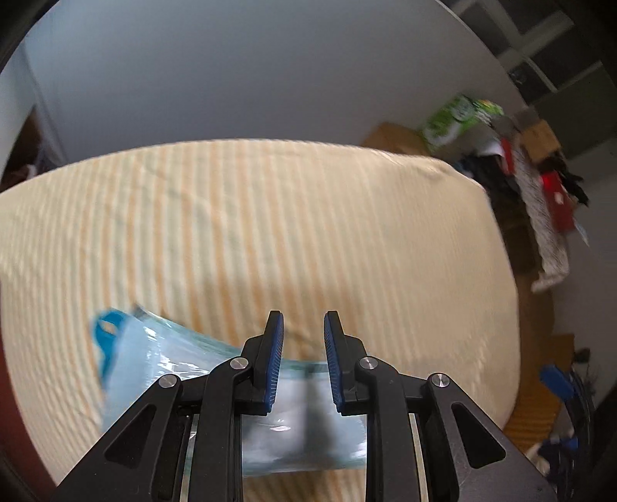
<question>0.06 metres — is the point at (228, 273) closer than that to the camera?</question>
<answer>No.</answer>
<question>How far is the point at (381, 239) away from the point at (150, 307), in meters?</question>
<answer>0.140 metres.</answer>
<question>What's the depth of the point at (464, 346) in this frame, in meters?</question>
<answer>0.162 metres.</answer>
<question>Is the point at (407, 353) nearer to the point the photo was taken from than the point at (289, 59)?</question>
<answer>Yes.</answer>
